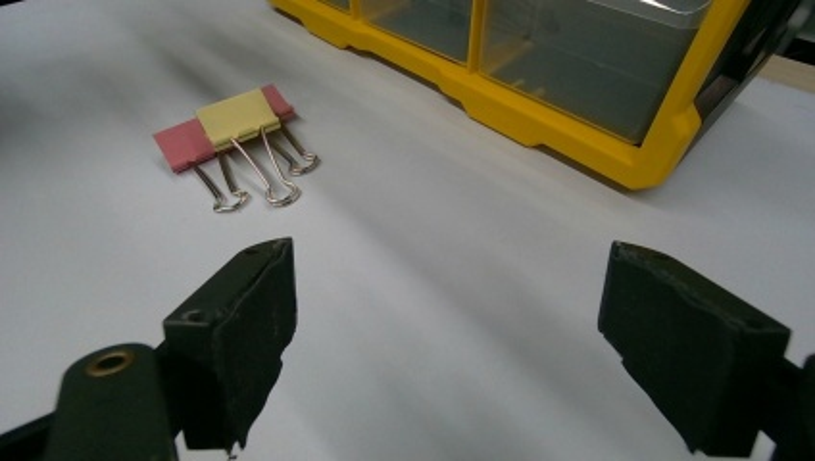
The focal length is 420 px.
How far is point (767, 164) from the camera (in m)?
0.24
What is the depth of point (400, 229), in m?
0.23
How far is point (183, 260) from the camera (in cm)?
22.0
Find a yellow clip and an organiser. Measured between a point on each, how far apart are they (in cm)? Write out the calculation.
Yellow clip: pixel (233, 120), depth ≈ 25.1 cm
Organiser: pixel (600, 79), depth ≈ 22.0 cm
Difference in the image plane ≈ 20.8 cm
Depth difference = 25.1 - 22.0 = 3.1 cm
Distance = √(difference in the image plane² + depth difference²) = √(20.8² + 3.1²) = 21.0 cm
